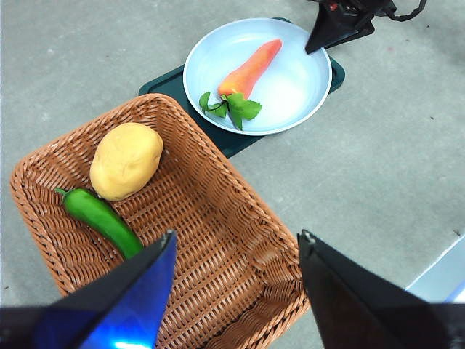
How far is the green pepper from my fingertips? A rough figure will do. Something like 27 centimeters.
Which side of the fingers is the plate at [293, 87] on, and how far over? A rough figure will do. Roughly 8 centimeters to the right for the plate.
How far in front of the end effector tip, along its axis, is the carrot at [240, 81]? A rough figure will do. 33 centimeters along the approach axis.
What is the fingertip distance to the brown wicker basket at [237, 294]? A rough figure will do. Approximately 23 centimeters.
What's the approach-axis offset to the plate from the fingertips? A rough figure will do. Around 38 centimeters forward.
